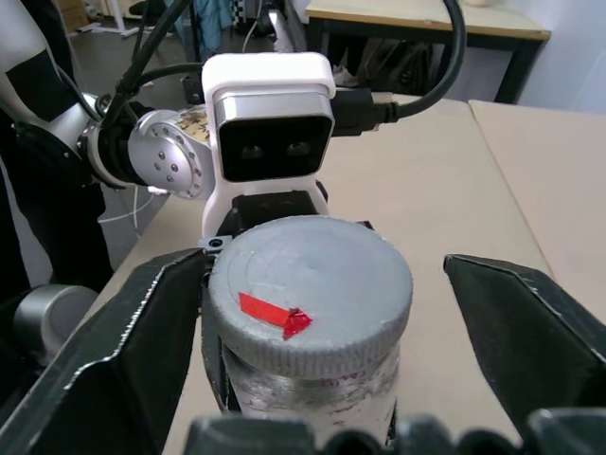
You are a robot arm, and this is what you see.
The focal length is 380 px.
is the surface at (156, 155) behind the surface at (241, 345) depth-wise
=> yes
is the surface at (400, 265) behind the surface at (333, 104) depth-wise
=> no
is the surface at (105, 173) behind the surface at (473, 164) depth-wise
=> no
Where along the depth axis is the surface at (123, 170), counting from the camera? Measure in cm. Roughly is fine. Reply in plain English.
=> The surface at (123, 170) sits about 29cm away.
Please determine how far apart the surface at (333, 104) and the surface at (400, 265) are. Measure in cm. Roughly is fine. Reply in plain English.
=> 9cm
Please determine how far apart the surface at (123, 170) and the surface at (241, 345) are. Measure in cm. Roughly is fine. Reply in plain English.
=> Roughly 26cm in a straight line.
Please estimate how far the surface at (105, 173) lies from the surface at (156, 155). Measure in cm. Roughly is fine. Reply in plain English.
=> roughly 7cm
